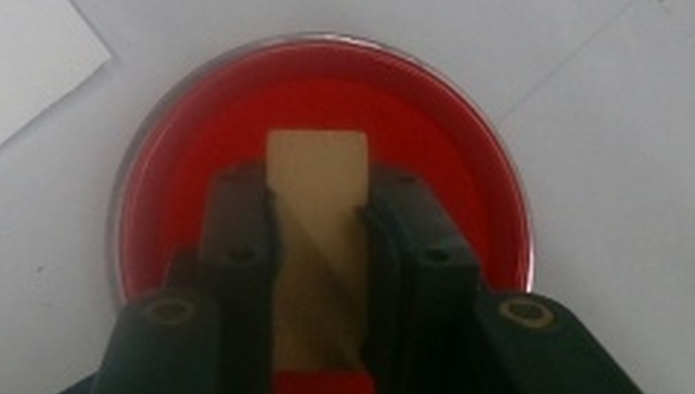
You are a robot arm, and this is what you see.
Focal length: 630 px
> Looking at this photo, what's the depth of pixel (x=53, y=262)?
roughly 116 mm
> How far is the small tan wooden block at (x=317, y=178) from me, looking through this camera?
roughly 93 mm
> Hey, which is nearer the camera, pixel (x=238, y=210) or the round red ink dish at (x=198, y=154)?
pixel (x=238, y=210)
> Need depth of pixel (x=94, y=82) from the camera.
roughly 123 mm
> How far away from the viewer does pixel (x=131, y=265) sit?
roughly 107 mm
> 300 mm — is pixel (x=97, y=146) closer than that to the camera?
yes
